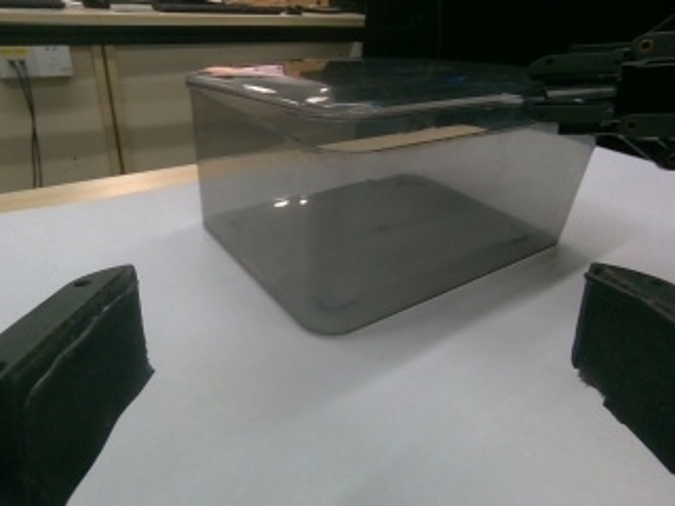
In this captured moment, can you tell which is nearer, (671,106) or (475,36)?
(671,106)

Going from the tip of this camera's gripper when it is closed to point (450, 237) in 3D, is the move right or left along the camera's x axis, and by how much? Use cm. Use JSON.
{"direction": "right", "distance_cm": 5.7}

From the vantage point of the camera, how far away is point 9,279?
0.25 meters

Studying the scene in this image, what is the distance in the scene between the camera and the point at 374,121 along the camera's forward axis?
0.19m

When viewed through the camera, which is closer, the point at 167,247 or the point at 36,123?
the point at 167,247

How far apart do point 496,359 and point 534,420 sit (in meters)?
0.04

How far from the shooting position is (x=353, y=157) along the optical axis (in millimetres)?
186

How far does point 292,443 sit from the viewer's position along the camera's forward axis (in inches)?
6.93

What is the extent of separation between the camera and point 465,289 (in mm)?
279

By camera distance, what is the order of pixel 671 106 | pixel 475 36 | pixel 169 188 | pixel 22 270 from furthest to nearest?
pixel 475 36, pixel 169 188, pixel 22 270, pixel 671 106

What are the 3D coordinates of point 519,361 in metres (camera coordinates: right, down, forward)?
(0.089, 0.053, 0.229)

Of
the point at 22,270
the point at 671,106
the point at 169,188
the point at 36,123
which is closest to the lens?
the point at 671,106

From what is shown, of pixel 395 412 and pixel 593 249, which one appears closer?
pixel 395 412

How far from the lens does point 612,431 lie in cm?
19.8

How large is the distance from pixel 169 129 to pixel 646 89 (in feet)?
4.77

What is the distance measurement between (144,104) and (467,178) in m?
1.38

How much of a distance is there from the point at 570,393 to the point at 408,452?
0.09m

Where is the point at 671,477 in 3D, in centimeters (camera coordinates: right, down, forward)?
(12.7, 8.5, 18.1)

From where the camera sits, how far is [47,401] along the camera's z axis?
0.06m

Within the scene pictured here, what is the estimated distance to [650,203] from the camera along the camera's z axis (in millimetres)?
431

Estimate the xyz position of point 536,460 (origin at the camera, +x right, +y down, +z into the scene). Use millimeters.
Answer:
(77, 81, 181)

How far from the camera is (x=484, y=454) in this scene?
0.595 ft

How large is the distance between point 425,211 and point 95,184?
342 mm

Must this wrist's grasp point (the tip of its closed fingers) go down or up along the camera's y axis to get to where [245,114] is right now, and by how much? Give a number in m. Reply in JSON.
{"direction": "up", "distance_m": 0.076}

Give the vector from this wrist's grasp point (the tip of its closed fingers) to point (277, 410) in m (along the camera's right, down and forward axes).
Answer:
(-0.029, 0.059, 0.076)

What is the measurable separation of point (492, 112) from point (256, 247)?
0.462 feet

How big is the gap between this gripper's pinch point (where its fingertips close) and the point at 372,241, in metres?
0.10
